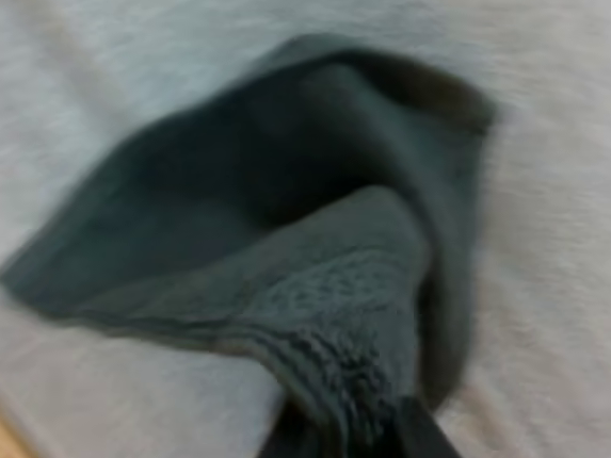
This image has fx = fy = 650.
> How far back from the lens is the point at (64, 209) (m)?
0.334 meters or so.
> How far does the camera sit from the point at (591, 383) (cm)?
It's roughly 37.6 centimeters from the lens.
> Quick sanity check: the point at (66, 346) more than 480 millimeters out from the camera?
nope
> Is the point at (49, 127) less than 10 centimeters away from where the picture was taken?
nope
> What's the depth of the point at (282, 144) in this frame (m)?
0.306 meters or so.
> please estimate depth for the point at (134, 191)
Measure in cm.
Roughly 30.3 centimeters.
